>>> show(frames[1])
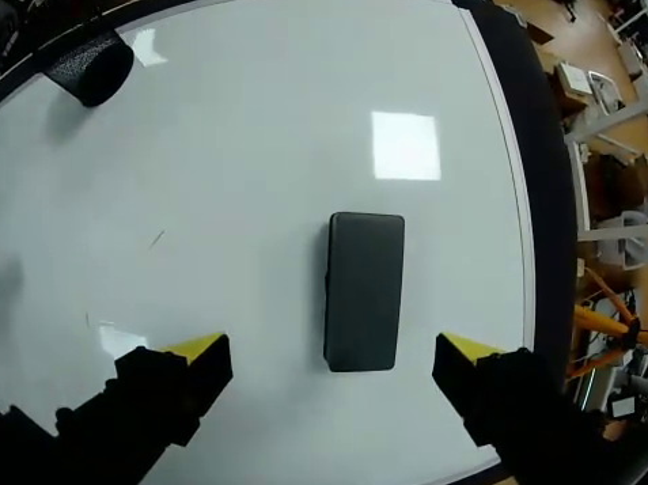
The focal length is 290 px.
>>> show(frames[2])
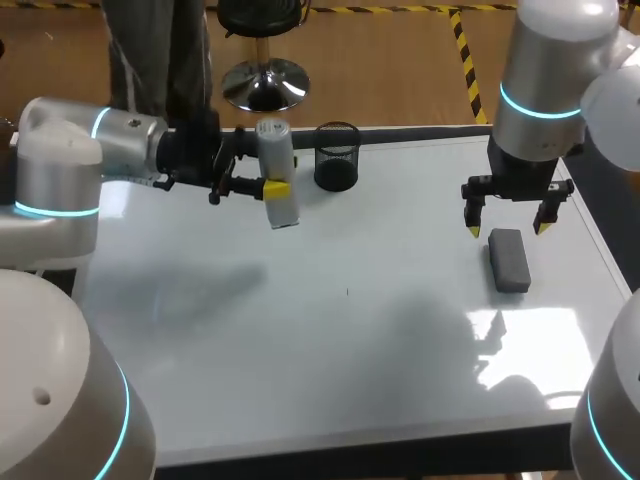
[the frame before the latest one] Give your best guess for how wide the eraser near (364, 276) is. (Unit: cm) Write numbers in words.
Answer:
five centimetres
